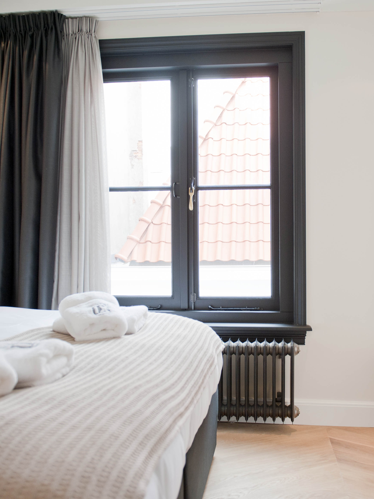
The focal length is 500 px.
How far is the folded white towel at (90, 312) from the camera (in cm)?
195.9
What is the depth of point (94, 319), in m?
1.816
